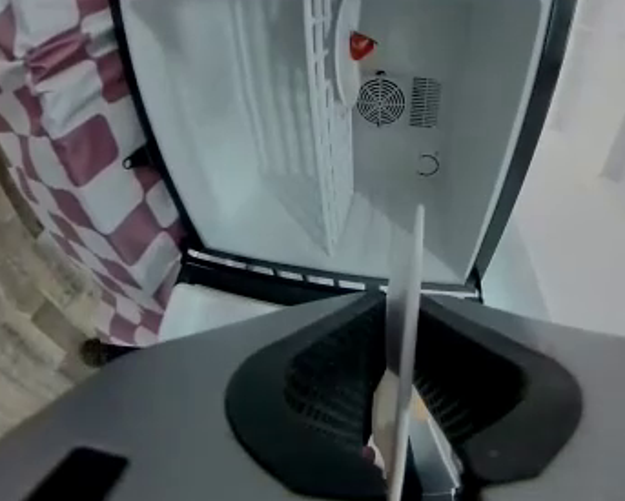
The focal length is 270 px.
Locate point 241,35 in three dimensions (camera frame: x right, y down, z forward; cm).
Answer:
(-13.6, -32.4, 36.0)

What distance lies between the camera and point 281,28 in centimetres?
33.6

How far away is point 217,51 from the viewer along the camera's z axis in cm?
34.8

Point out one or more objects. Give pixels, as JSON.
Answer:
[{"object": "plate", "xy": [409, 328]}]

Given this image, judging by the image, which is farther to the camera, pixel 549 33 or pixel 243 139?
pixel 243 139

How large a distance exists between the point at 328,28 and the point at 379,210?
30.2cm

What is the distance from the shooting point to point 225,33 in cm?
34.3

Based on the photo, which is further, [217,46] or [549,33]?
[217,46]

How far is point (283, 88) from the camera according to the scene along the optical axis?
1.361 feet

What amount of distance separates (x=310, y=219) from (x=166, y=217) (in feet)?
0.744

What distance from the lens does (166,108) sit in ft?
1.028

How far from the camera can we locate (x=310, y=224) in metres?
0.462

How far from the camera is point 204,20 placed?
297 millimetres

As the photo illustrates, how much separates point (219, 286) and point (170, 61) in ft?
1.008

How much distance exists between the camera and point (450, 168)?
1.305 feet

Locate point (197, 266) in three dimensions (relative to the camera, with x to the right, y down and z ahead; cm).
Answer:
(-17.8, 3.0, 45.1)

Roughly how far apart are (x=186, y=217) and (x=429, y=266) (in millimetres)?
363
